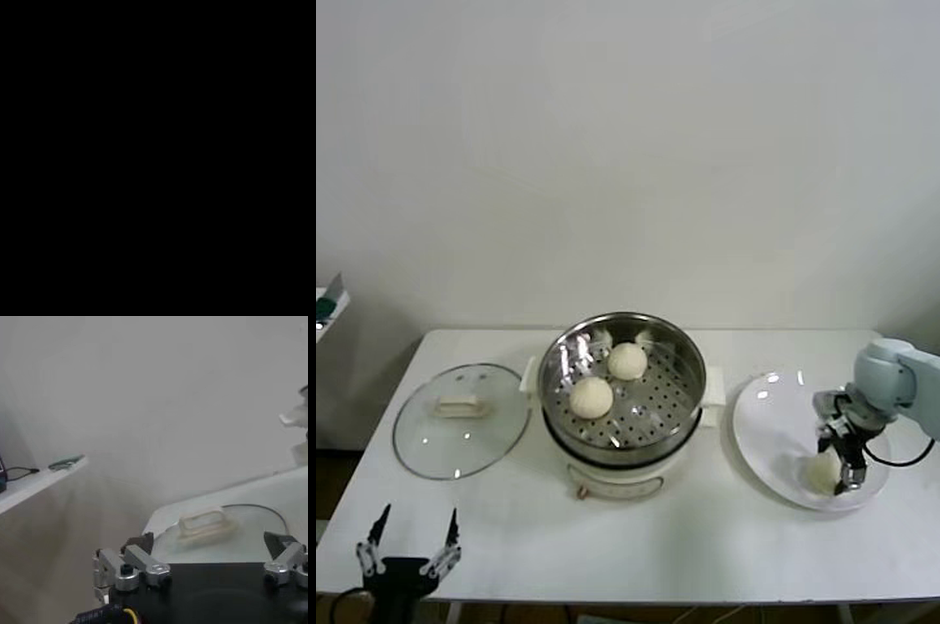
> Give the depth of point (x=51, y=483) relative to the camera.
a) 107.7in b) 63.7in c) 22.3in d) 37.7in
c) 22.3in
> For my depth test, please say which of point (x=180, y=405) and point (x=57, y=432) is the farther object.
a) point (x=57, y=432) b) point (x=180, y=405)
a) point (x=57, y=432)
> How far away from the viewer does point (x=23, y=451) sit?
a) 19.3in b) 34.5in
b) 34.5in
